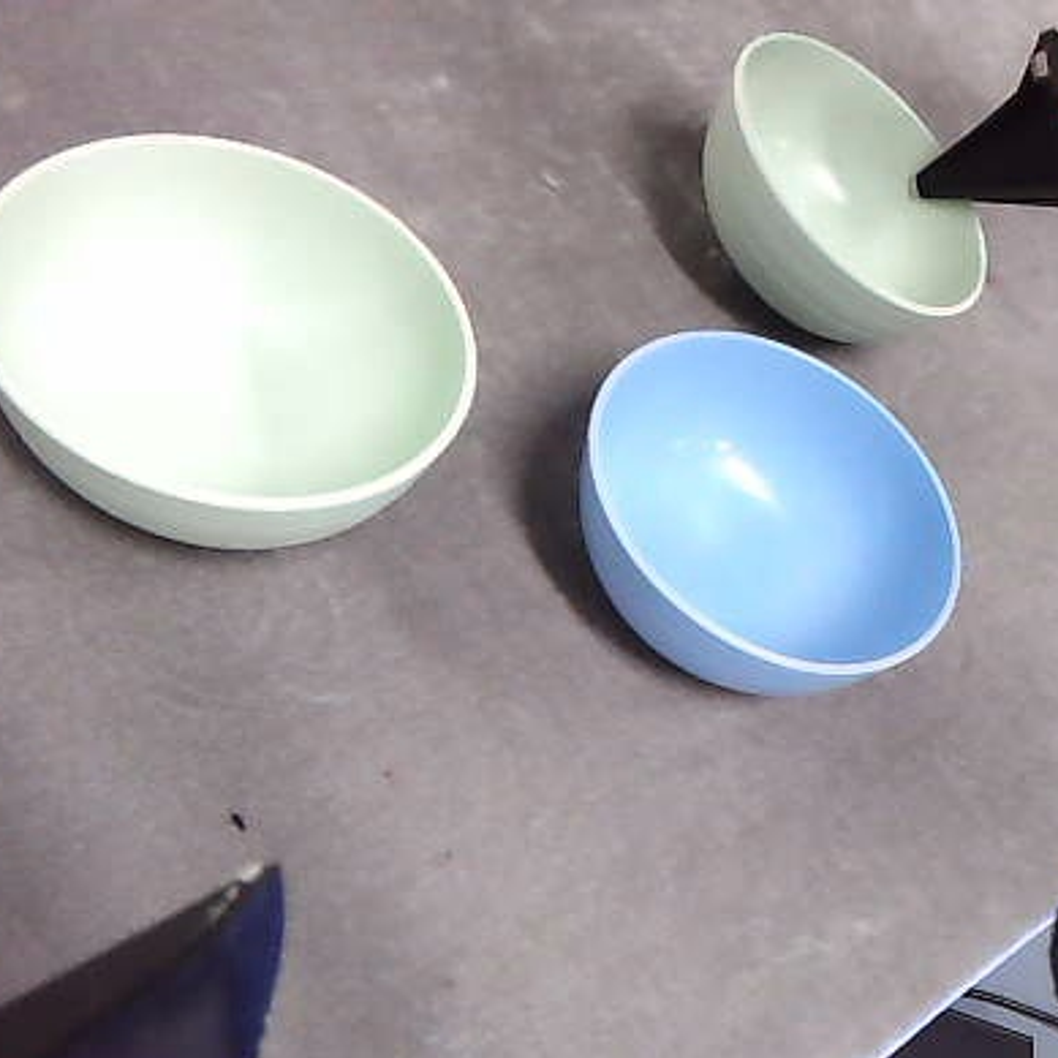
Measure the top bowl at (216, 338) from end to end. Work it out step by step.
Actual span ≈ 13.7 cm
Edge pixels: (42, 162), (384, 504)
Apparent span = √((384 − 42)² + (504 − 162)²) = 484 px
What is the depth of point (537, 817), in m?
0.374
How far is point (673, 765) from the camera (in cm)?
40.4
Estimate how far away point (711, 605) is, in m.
0.434
